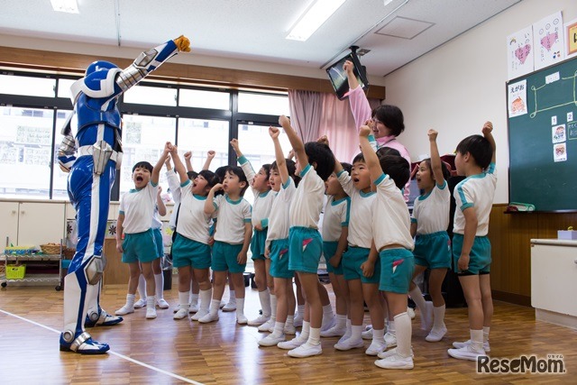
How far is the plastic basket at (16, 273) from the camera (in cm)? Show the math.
Edges: (5, 272), (25, 272)
Real size: about 21.2 cm
Apparent size = 25 - 5 = 20 px
Focal length: about 440 px
Depth = focal length * real size / apparent size = 440 * 21.2 / 20 = 466.4 cm
